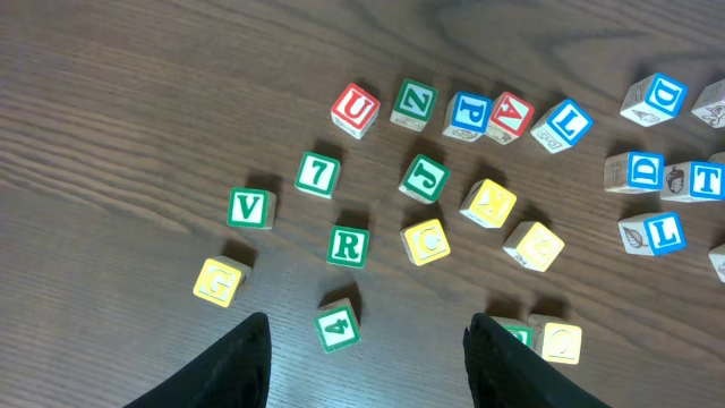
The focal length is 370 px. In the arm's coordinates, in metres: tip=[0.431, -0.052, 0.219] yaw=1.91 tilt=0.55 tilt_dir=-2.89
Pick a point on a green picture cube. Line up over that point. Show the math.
Green picture cube: at (346, 249)
Spot straight below the gripper: (349, 268)
Offset right in the picture ≈ -0.003 m
Offset up in the picture ≈ 0.017 m
Picture right, in the arm's axes = (cos(yaw), sin(yaw)) = (cos(1.91), sin(1.91)) = (-0.333, 0.943)
Picture up, in the arm's axes = (-sin(yaw), cos(yaw)) = (-0.943, -0.333)
Move = offset right · picture right + offset up · picture up = -0.003 · (-0.333, 0.943) + 0.017 · (-0.943, -0.333) = (-0.015, -0.008) m
Goal = tip + move = (0.431, -0.052) + (-0.015, -0.008) = (0.416, -0.060) m
Distance to move = √((-0.015)² + (-0.008)²) = 0.017 m
Lined up before the move (within 0.02 m)? 0.017 < 0.02, so yes
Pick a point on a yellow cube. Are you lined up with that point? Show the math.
Yellow cube: at (424, 236)
Spot straight below the gripper: (349, 268)
Offset right in the picture ≈ 0.058 m
Offset up in the picture ≈ 0.028 m
Picture right, in the arm's axes = (cos(yaw), sin(yaw)) = (cos(1.91), sin(1.91)) = (-0.333, 0.943)
Picture up, in the arm's axes = (-sin(yaw), cos(yaw)) = (-0.943, -0.333)
Move = offset right · picture right + offset up · picture up = 0.058 · (-0.333, 0.943) + 0.028 · (-0.943, -0.333) = (-0.046, 0.045) m
Goal = tip + move = (0.431, -0.052) + (-0.046, 0.045) = (0.385, -0.007) m
Distance to move = √((-0.046)² + 0.045²) = 0.064 m
Lined up (within 0.02 m)? 0.064 ≥ 0.02, so no
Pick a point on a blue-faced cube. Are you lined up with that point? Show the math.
Blue-faced cube: at (560, 129)
Spot straight below the gripper: (349, 268)
Offset right in the picture ≈ 0.170 m
Offset up in the picture ≈ 0.116 m
Picture right, in the arm's axes = (cos(yaw), sin(yaw)) = (cos(1.91), sin(1.91)) = (-0.333, 0.943)
Picture up, in the arm's axes = (-sin(yaw), cos(yaw)) = (-0.943, -0.333)
Move = offset right · picture right + offset up · picture up = 0.170 · (-0.333, 0.943) + 0.116 · (-0.943, -0.333) = (-0.166, 0.122) m
Goal = tip + move = (0.431, -0.052) + (-0.166, 0.122) = (0.265, 0.070) m
Distance to move = √((-0.166)² + 0.122²) = 0.206 m
Lined up (within 0.02 m)? 0.206 ≥ 0.02, so no
